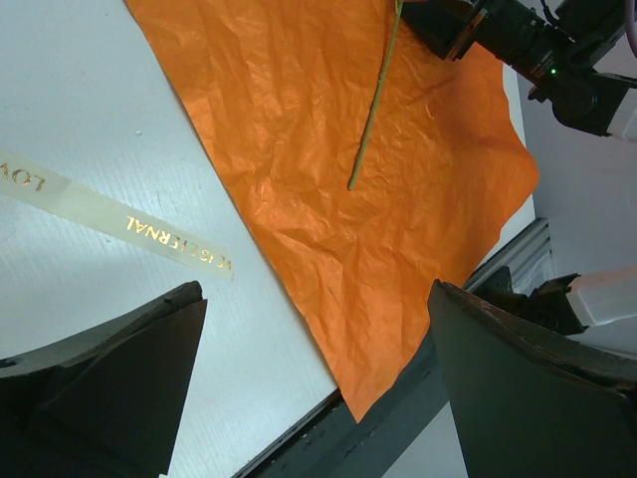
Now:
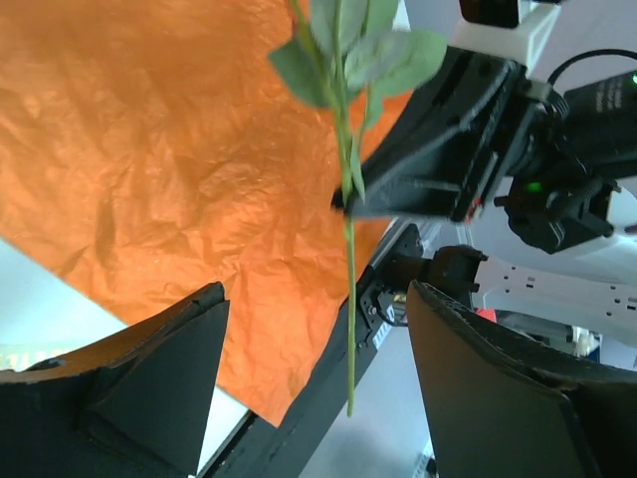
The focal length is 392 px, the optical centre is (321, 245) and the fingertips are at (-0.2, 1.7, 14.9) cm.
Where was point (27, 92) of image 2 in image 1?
[244, 39]
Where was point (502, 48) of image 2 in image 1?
out of view
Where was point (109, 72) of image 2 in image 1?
[297, 43]
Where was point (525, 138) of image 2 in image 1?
out of view
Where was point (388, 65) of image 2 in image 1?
out of view
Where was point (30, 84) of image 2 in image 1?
[248, 34]
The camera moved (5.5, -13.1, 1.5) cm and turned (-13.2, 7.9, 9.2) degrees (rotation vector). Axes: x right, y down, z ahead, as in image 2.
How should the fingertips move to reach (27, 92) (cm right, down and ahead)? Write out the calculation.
Same point in image 1: (244, 39)
Lens distortion: small
Without the rotation = (244, 39) rotated by (13.2, -7.9, -9.2) degrees = (119, -85)
Parallax in y = -85 - 92 = -177 px
Pixels from centre = -85 - 245 = -330 px
Depth = (focal length * move down - pixels from centre * move ahead) / parallax = (392 * (-13.1) - (-330) * 1.5) / (-177) = (-5135.2 - (-495)) / (-177) = -4640.2 / (-177) = 26.2 cm
Right of the camera ≈ -19.9 cm
Down from the camera ≈ -10.4 cm
Offset = (right, down, depth) - fingertips = (-19.9, -10.4, 26.2) - (-0.2, 1.7, 14.9) = (-19.7, -12.1, 11.3) cm
Is that point where the fingertips would close? no
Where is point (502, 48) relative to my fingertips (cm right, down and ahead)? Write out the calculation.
Same point in image 1: out of view, so can't triangulate
Depth ≈ 23.7 cm
Right of the camera ≈ 11.1 cm
Down from the camera ≈ -12.1 cm
Offset = (right, down, depth) - fingertips = (11.1, -12.1, 23.7) - (-0.2, 1.7, 14.9) = (11.3, -13.8, 8.8) cm
Is that point where the fingertips would close? no
